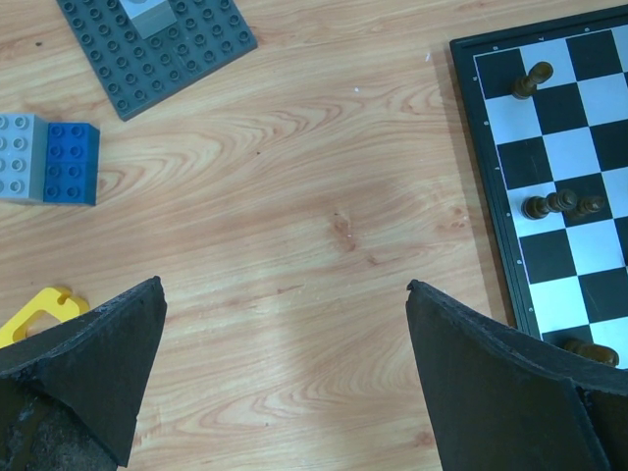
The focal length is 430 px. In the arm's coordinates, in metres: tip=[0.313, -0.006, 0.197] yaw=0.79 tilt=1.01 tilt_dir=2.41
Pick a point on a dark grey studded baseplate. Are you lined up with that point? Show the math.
Dark grey studded baseplate: at (147, 68)
Spot straight below the gripper: (302, 290)
Offset right in the picture ≈ -0.128 m
Offset up in the picture ≈ 0.177 m
Picture right, in the arm's axes = (cos(yaw), sin(yaw)) = (cos(0.79), sin(0.79)) = (0.704, 0.710)
Picture up, in the arm's axes = (-sin(yaw), cos(yaw)) = (-0.710, 0.704)
Move = offset right × picture right + offset up × picture up = -0.128 × (0.704, 0.710) + 0.177 × (-0.710, 0.704) = (-0.216, 0.034) m
New position = tip + move = (0.313, -0.006) + (-0.216, 0.034) = (0.097, 0.028) m
Length of the move = √((-0.216)² + 0.034²) = 0.219 m
Lined up (within 0.02 m)? 0.219 ≥ 0.02, so no
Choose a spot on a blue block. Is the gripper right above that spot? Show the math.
Blue block: at (72, 167)
Spot straight below the gripper: (302, 290)
Offset right in the picture ≈ -0.178 m
Offset up in the picture ≈ 0.092 m
Picture right, in the arm's axes = (cos(yaw), sin(yaw)) = (cos(0.79), sin(0.79)) = (0.704, 0.710)
Picture up, in the arm's axes = (-sin(yaw), cos(yaw)) = (-0.710, 0.704)
Move = offset right × picture right + offset up × picture up = -0.178 × (0.704, 0.710) + 0.092 × (-0.710, 0.704) = (-0.191, -0.062) m
New position = tip + move = (0.313, -0.006) + (-0.191, -0.062) = (0.122, -0.068) m
Length of the move = √((-0.191)² + (-0.062)²) = 0.201 m
Lined up (within 0.02 m)? 0.201 ≥ 0.02, so no
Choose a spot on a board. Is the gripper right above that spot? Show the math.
Board: at (595, 137)
Spot straight below the gripper: (302, 290)
Offset right in the picture ≈ 0.218 m
Offset up in the picture ≈ 0.115 m
Picture right, in the arm's axes = (cos(yaw), sin(yaw)) = (cos(0.79), sin(0.79)) = (0.704, 0.710)
Picture up, in the arm's axes = (-sin(yaw), cos(yaw)) = (-0.710, 0.704)
Move = offset right × picture right + offset up × picture up = 0.218 × (0.704, 0.710) + 0.115 × (-0.710, 0.704) = (0.072, 0.236) m
New position = tip + move = (0.313, -0.006) + (0.072, 0.236) = (0.385, 0.230) m
Length of the move = √(0.072² + 0.236²) = 0.247 m
Lined up (within 0.02 m)? 0.247 ≥ 0.02, so no
